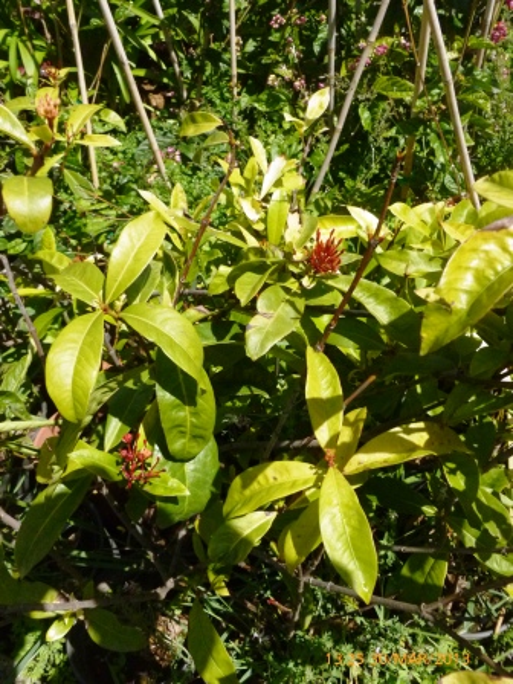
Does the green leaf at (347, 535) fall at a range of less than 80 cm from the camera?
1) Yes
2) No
2
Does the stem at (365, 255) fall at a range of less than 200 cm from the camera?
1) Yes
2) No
1
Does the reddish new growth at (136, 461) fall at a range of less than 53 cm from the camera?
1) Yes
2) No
2
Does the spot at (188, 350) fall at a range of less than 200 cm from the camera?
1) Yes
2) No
1
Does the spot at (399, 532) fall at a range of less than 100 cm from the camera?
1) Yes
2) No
2
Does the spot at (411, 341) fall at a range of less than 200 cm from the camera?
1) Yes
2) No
1
